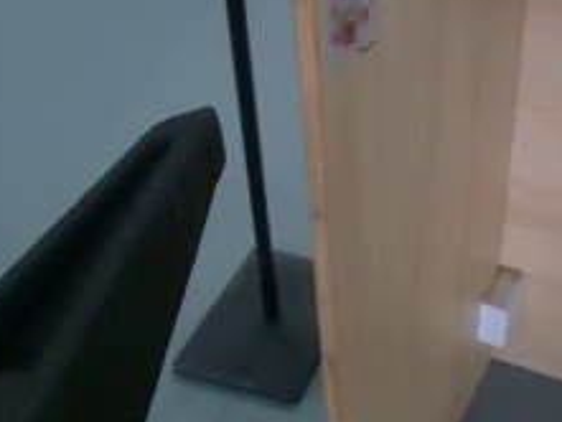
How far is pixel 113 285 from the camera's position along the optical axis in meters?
0.099

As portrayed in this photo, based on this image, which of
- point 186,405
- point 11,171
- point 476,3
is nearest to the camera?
point 476,3

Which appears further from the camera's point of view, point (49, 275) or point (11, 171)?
point (11, 171)

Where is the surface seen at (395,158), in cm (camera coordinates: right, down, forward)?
(9.1, -4.1, 66.9)

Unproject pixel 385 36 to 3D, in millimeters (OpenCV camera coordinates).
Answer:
(72, -122, 579)

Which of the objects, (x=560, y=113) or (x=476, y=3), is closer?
(x=476, y=3)

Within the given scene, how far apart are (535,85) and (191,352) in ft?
2.356

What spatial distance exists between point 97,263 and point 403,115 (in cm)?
56.5

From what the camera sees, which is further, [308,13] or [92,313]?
[308,13]

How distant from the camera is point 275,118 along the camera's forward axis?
1900 mm

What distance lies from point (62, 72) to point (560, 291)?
1457mm

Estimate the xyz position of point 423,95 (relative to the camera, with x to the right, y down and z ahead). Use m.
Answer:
(0.116, -0.095, 0.675)

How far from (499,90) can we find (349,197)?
1.098 ft

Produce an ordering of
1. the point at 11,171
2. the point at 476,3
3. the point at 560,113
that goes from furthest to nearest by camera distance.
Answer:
the point at 11,171 → the point at 560,113 → the point at 476,3

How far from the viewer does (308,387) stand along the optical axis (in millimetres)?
1301

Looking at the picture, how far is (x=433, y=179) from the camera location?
2.513 ft

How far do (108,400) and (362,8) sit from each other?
18.49 inches

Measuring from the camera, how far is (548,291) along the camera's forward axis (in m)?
1.094

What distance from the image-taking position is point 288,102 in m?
1.920

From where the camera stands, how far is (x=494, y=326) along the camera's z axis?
1072 millimetres

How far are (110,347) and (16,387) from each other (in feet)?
0.045

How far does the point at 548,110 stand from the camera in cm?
93.5

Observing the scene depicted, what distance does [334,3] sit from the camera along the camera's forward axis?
0.507 m
